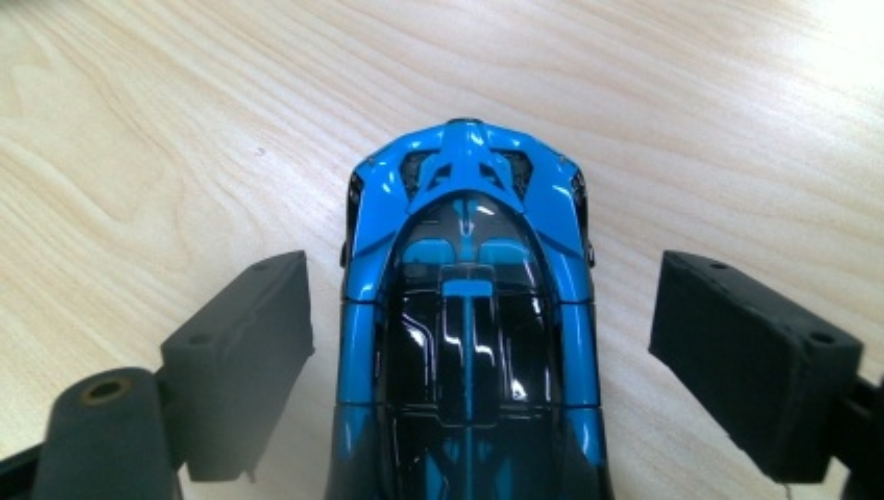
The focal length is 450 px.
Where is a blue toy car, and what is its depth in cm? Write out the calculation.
Position in the image: (468, 411)
Edges: (342, 309), (593, 309)
Apparent span = 593 - 342 = 251 px
True span: about 5.0 cm
Depth = focal length * true span / apparent span = 450 * 5.0 / 251 = 9.0 cm
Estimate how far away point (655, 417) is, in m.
0.13
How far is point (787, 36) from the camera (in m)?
0.17
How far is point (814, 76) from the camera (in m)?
0.16
